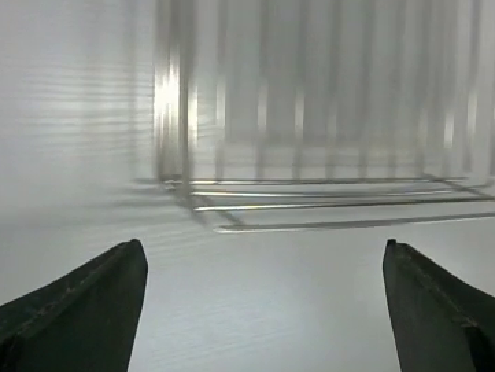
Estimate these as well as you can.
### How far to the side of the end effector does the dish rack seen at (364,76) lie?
7.1 centimetres to the right

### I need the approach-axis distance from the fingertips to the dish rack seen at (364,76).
26.1 centimetres

